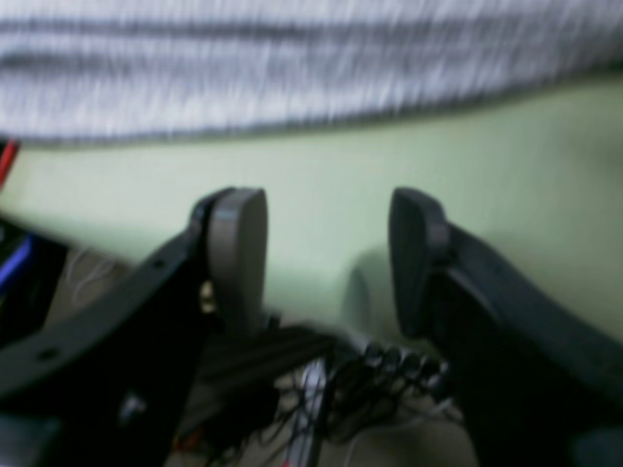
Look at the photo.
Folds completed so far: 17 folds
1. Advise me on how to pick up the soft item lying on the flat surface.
Pinch a fold of the grey fabric gently and lift it slowly so it doesn't drag or snag.
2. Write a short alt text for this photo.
Gripper facing grey fabric on a pale green surface
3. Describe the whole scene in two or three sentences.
A grey, heathered piece of fabric lies across a pale green surface, seen between two dark gripper fingers. Below the edge of the surface there is a blurry tangle of dark cables and other items.
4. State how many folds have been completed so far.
17 folds have been completed so far.
5. Please give distance of the blurred grey knit at (298, 65) from the point at (144, 224). [cm]
14.7
